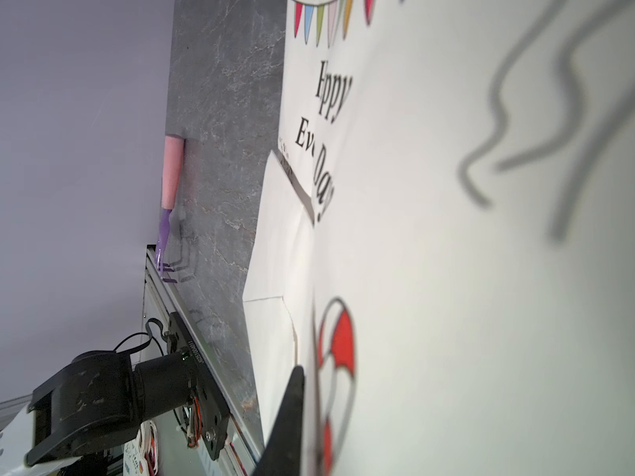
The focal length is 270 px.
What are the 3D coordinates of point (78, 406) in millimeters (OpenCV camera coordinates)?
(-231, 152, 250)

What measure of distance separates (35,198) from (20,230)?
0.058 metres

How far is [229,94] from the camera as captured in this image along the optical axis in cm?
27.3

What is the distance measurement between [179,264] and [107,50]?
33.3 centimetres

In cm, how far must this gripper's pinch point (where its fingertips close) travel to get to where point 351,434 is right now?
3.1

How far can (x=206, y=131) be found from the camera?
31.8 centimetres

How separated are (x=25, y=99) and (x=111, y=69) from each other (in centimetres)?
12.1

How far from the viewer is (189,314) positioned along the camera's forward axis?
1.237ft

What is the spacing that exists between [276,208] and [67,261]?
1.657ft

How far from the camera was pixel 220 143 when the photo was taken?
291 millimetres

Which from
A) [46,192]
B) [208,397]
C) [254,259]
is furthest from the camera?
[46,192]

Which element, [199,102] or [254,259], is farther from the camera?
[199,102]

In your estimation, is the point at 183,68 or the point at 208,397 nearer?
the point at 208,397

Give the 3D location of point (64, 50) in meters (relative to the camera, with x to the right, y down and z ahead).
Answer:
(-0.375, -0.258, 0.369)

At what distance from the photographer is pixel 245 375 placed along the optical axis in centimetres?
26.2

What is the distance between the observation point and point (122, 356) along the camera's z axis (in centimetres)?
30.5

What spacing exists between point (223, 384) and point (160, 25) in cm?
52.3

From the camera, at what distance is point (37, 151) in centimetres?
38.9

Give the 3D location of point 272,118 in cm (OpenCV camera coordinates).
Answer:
(-3.7, -9.2, 21.7)

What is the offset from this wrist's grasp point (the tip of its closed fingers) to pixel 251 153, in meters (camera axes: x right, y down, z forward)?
(-0.057, -0.122, 0.146)

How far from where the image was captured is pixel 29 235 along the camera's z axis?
1.388 ft

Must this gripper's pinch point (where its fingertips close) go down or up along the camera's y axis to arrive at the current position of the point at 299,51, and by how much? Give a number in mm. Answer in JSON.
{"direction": "up", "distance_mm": 171}

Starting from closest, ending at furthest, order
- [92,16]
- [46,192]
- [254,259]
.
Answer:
[254,259] → [92,16] → [46,192]

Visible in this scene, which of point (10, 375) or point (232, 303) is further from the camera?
point (10, 375)

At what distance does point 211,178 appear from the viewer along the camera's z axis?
311 millimetres

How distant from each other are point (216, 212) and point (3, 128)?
36.2 cm
